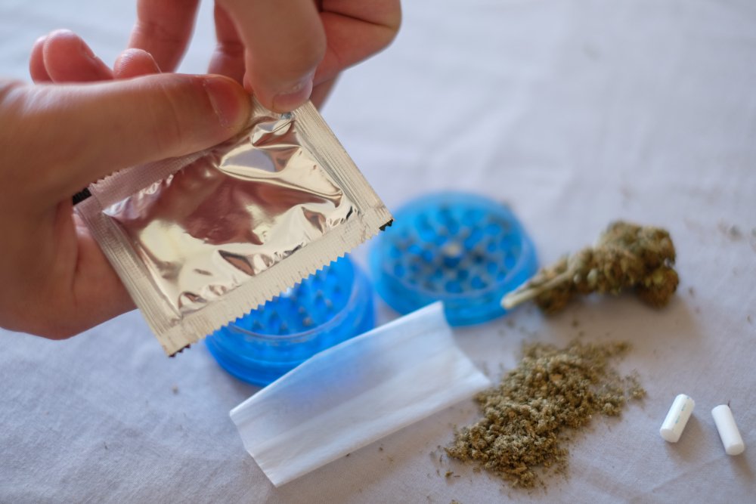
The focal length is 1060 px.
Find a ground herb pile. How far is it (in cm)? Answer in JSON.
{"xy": [543, 410], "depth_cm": 28.8}
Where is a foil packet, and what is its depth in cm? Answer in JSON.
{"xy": [231, 222], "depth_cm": 27.1}
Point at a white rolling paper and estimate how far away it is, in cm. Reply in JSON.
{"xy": [355, 394], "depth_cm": 30.0}
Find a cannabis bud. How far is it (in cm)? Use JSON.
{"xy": [607, 270], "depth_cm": 30.7}
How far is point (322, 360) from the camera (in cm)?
30.3
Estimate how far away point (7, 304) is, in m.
0.268
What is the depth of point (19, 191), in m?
0.253
